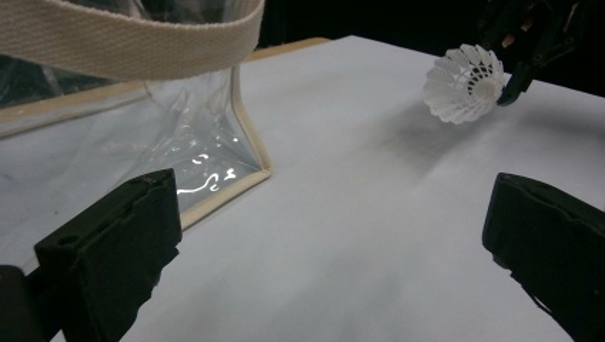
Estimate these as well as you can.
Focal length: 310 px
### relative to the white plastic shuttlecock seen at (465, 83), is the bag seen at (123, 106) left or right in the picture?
Left

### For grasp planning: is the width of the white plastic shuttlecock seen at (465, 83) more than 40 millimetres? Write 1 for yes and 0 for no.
1

